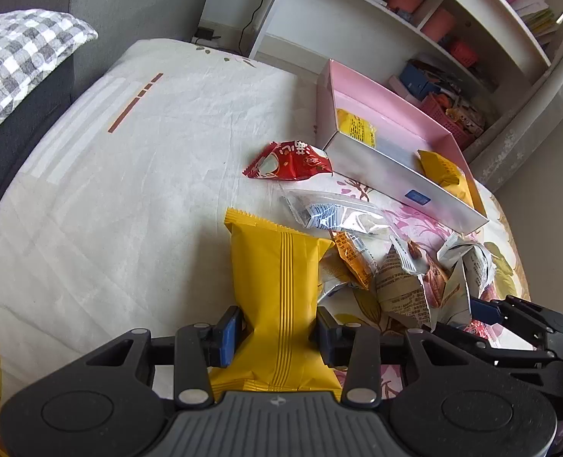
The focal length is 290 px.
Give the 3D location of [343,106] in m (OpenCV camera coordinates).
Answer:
(0.088, -0.176, 0.376)

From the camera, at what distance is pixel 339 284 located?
7.72 inches

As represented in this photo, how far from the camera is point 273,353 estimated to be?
12.3 cm

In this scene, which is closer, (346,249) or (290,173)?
(346,249)

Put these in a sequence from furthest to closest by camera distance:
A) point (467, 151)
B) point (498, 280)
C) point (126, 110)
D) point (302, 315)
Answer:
1. point (467, 151)
2. point (498, 280)
3. point (126, 110)
4. point (302, 315)

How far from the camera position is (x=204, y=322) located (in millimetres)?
164

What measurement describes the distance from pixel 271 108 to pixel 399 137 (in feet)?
0.720

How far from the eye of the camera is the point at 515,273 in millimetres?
396

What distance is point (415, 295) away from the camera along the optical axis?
18.7 centimetres

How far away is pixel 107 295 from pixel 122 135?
13.7 centimetres

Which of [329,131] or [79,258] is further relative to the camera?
[329,131]

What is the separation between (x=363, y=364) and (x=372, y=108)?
1.413 feet

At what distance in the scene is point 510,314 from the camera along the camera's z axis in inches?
7.08

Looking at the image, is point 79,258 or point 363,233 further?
point 363,233

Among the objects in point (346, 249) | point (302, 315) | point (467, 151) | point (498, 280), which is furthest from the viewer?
point (467, 151)

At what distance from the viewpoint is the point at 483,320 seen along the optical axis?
0.191m

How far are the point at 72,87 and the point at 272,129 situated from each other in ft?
1.026

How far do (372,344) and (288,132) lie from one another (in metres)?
0.250

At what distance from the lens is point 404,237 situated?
282mm

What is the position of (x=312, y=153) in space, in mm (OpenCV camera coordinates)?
(25, -62, 228)

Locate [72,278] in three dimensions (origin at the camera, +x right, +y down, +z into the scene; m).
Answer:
(-0.130, 0.029, 0.140)

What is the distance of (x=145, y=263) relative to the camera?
0.546 ft

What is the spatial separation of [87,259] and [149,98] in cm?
17.3
